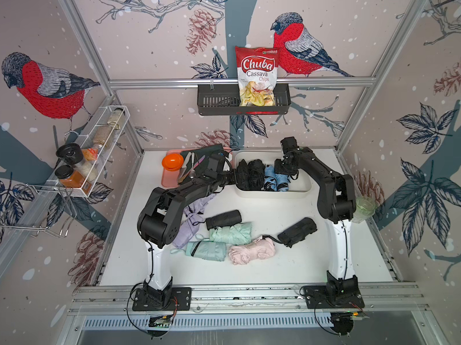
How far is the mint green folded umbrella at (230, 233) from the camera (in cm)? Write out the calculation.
Edge pixels: (209, 233), (251, 233)
Real size ≈ 17.3 cm
Size in pixels = 251 − 209 = 42 px
Focal length ≈ 210 px
Depth = focal length × real size ÷ size in pixels = 210 × 17.3 ÷ 42 = 86.5 cm
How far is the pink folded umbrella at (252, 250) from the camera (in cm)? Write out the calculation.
Edge pixels: (229, 256), (274, 244)
Real size ≈ 18.3 cm
Size in pixels = √((274 − 229)² + (256 − 244)²) = 47 px
Depth = focal length × real size ÷ size in pixels = 210 × 18.3 ÷ 47 = 81.8 cm
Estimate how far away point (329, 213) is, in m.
0.61
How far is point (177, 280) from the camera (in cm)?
80.7
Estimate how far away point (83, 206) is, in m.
0.82
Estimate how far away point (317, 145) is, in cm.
127.5
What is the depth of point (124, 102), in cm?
104.3
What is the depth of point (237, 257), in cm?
79.1
